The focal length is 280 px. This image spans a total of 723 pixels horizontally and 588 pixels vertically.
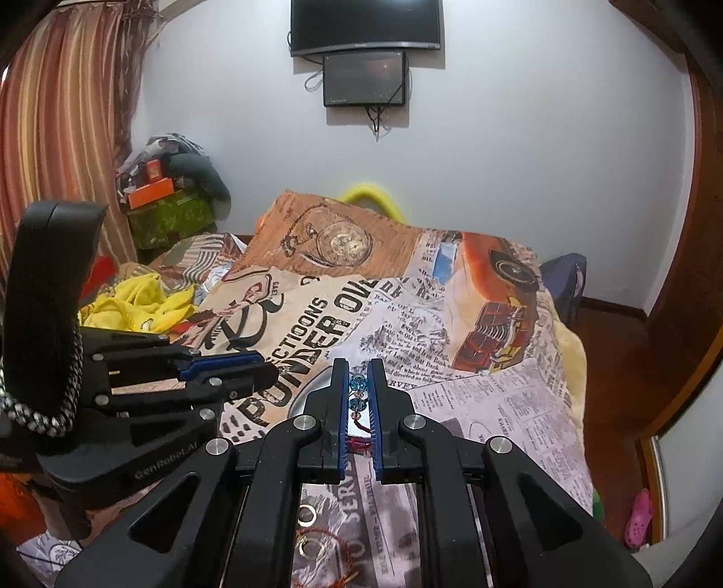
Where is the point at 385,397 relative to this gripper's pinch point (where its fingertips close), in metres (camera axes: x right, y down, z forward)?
(0.010, -0.003, -0.038)

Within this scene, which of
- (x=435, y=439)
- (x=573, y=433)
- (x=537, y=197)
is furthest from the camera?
(x=537, y=197)

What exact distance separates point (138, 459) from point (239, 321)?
310mm

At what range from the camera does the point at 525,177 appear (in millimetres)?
1068

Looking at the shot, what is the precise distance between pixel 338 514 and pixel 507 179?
55.64 inches

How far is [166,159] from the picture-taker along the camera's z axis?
3.798 ft

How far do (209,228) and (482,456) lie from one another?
75.85 inches

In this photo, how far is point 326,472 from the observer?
6.5 cm

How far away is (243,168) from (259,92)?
469mm

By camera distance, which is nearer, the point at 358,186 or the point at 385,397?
the point at 385,397

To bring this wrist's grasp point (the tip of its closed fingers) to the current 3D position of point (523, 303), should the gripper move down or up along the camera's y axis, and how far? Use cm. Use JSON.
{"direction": "up", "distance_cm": 2.8}

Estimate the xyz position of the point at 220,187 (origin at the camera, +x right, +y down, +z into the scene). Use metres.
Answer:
(-0.801, -0.677, 1.463)

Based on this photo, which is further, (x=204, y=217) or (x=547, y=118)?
(x=204, y=217)

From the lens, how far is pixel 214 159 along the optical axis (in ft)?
4.668

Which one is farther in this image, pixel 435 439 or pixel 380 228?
pixel 380 228

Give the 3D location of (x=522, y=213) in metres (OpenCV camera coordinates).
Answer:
(0.856, -0.430, 1.171)

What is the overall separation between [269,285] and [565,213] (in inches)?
56.41

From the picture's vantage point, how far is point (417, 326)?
1.236 feet

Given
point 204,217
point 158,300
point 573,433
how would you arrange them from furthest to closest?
1. point 204,217
2. point 158,300
3. point 573,433

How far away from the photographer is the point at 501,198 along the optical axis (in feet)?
3.835

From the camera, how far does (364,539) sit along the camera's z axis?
0.521 ft

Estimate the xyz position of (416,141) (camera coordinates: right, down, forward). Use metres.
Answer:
(0.303, -0.743, 1.142)

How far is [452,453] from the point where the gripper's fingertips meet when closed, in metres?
0.071

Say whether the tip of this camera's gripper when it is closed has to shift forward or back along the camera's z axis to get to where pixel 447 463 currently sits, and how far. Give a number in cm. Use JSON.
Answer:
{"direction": "back", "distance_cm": 7.0}

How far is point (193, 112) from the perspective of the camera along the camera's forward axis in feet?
4.108

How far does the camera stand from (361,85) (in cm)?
98.7

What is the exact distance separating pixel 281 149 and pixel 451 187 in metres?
0.905
